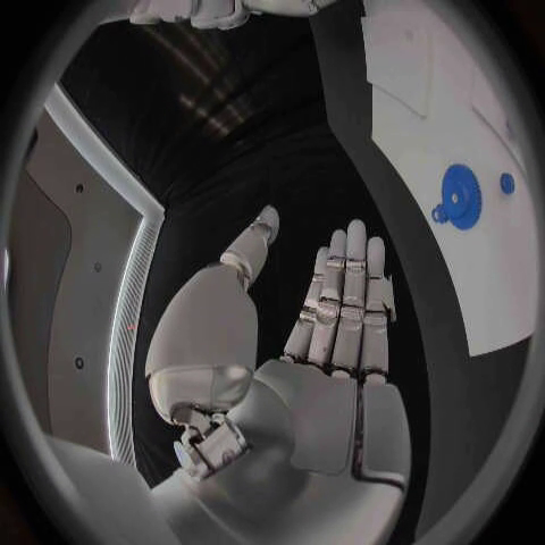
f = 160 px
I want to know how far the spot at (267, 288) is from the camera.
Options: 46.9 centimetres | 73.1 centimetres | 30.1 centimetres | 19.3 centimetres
73.1 centimetres
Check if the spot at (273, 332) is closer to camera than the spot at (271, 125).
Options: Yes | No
Yes
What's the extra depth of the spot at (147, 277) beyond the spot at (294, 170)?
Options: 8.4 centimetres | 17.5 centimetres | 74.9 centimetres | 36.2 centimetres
36.2 centimetres
